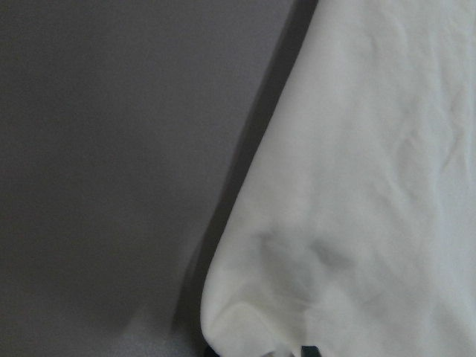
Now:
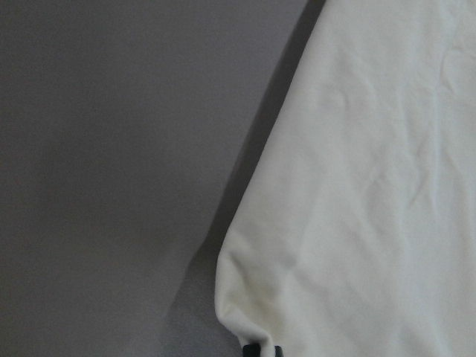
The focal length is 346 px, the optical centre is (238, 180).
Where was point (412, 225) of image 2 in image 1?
[446, 190]
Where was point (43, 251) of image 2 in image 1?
[21, 220]
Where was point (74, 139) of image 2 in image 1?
[54, 84]
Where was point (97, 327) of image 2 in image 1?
[90, 309]
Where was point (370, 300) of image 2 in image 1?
[401, 274]
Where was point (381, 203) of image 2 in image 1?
[413, 164]
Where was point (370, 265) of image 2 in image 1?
[401, 235]
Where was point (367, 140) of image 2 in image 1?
[397, 92]
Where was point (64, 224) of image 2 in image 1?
[46, 188]
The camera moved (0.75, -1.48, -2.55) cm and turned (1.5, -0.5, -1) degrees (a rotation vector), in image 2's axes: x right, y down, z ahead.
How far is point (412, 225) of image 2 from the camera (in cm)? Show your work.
Match in image 1: (446, 190)
Lens distortion: small
Without the rotation = (446, 190) rotated by (-1.5, 0.5, 1) degrees = (450, 203)
Parallax in x = 450 - 412 = 38 px
Pixels from centre = 450 - 238 = 212 px
Depth = (focal length * move right - pixels from centre * move ahead) / parallax = (346 * 0.75 - 212 * (-2.55)) / 38 = (259.5 - (-540.6)) / 38 = 800.1 / 38 = 21.1 cm
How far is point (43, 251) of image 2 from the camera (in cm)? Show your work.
Match in image 1: (21, 220)
Lens distortion: small
Without the rotation = (21, 220) rotated by (-1.5, 0.5, 1) degrees = (24, 225)
Parallax in y = 225 - 251 = -26 px
Pixels from centre = 225 - 180 = 45 px
Depth = (focal length * move down - pixels from centre * move ahead) / parallax = (346 * (-1.48) - 45 * (-2.55)) / (-26) = (-512.08 - (-114.75)) / (-26) = -397.33 / (-26) = 15.3 cm
